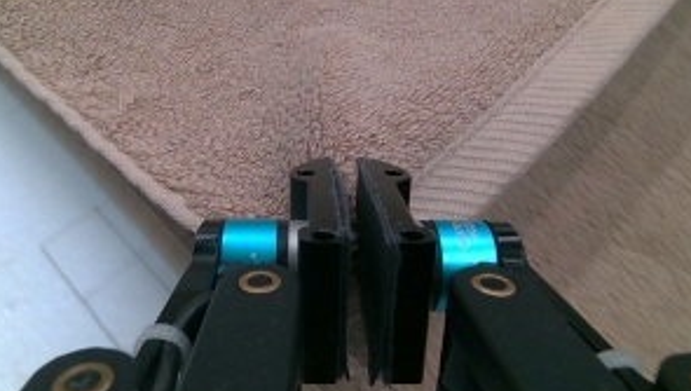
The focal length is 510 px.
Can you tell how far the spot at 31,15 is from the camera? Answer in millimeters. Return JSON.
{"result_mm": 178}
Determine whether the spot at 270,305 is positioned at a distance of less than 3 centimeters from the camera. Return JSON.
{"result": false}
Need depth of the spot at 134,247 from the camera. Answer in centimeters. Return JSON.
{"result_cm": 15.2}
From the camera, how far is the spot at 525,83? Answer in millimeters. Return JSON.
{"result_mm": 175}
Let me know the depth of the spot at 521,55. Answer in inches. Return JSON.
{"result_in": 7.3}
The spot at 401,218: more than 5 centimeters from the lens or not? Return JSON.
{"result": true}
